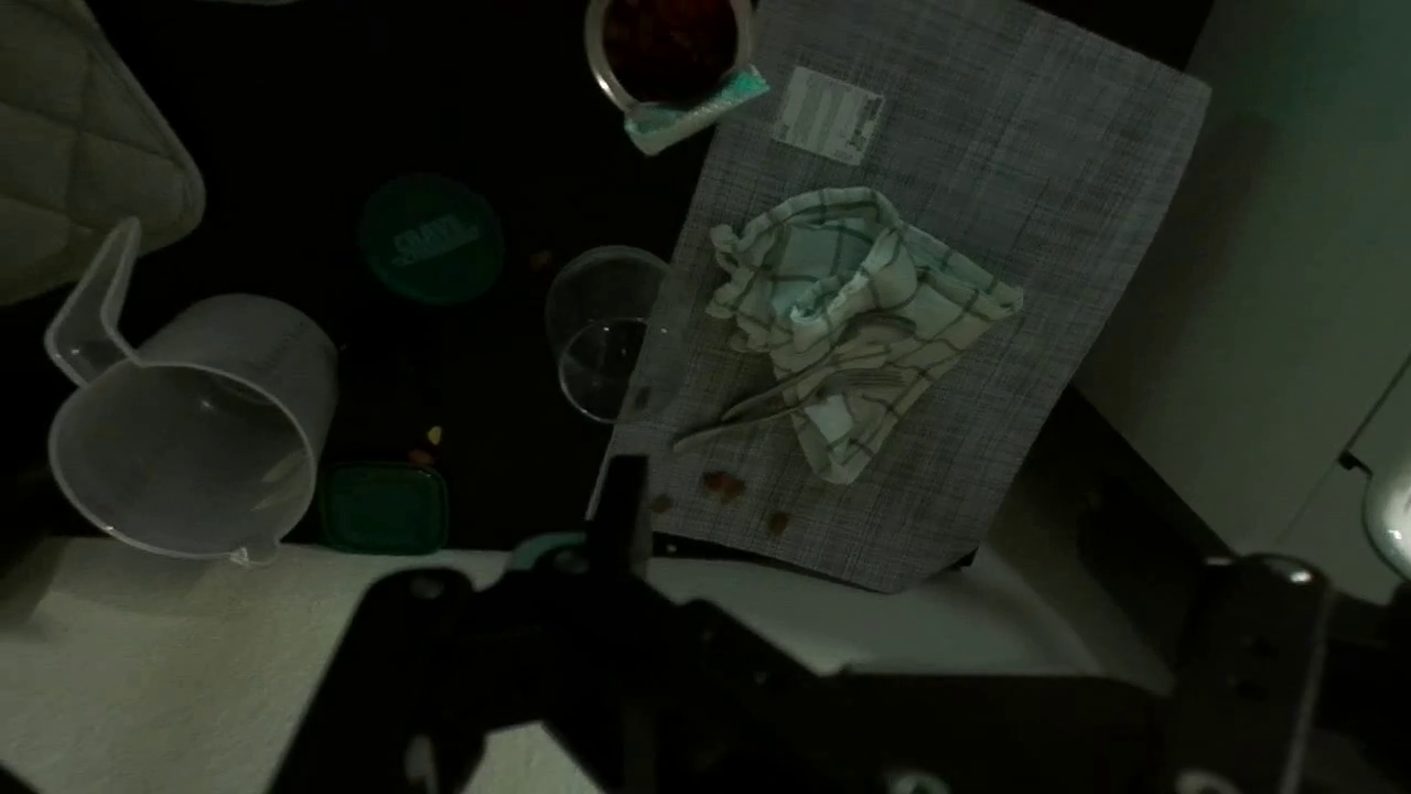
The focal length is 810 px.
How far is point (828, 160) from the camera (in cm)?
51.6
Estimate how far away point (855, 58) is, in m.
0.486
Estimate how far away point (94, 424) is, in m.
0.434
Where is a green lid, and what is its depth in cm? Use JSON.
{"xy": [428, 229], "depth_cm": 50.3}
